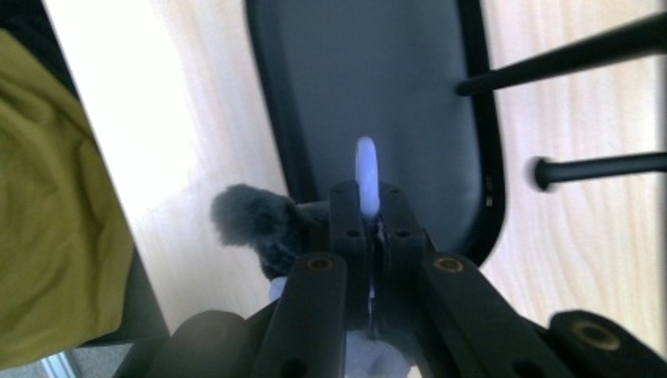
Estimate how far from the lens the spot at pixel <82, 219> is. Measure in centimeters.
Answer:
around 32.6 centimeters
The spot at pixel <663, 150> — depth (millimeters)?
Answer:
around 264 millimeters
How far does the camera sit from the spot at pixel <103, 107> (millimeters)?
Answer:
around 268 millimeters
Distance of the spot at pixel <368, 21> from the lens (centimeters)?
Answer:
around 24.8 centimeters
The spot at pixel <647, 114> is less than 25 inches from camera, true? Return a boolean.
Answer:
true
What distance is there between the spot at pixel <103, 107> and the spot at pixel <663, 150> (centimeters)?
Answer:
around 43.9 centimeters
